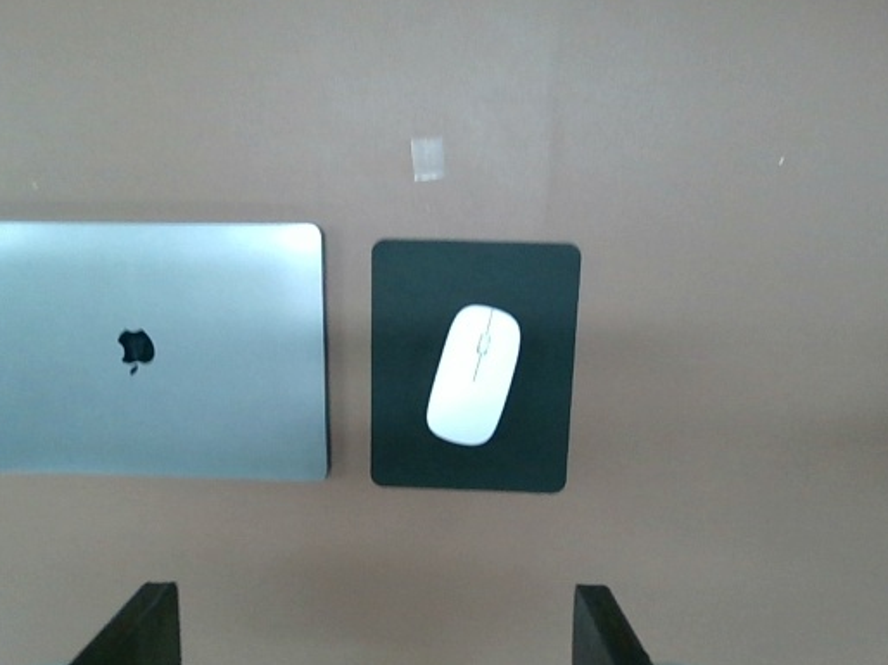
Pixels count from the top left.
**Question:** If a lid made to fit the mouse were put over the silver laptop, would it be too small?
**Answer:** yes

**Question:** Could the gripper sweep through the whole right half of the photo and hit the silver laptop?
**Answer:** no

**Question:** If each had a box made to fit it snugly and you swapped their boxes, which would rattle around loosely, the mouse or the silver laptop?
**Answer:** the mouse

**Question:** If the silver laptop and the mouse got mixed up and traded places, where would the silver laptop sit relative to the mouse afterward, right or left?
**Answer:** right

